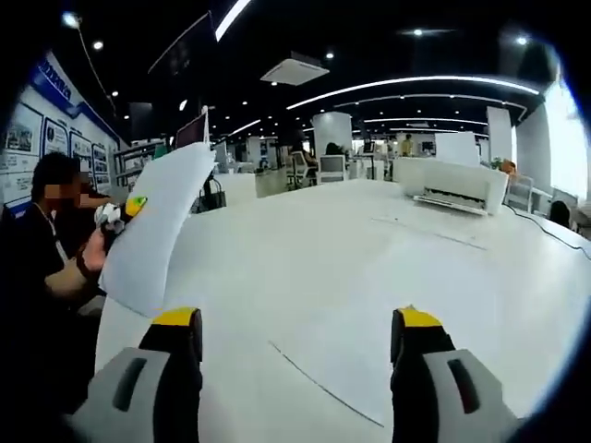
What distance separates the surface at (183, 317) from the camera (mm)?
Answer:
around 83 millimeters
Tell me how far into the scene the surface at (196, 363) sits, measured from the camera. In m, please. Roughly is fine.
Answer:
around 0.06 meters
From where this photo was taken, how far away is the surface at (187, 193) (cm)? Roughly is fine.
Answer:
around 26 centimeters
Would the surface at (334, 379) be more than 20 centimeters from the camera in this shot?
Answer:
no
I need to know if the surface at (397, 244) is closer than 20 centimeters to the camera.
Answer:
no
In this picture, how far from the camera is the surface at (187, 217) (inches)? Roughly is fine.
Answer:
around 23 inches
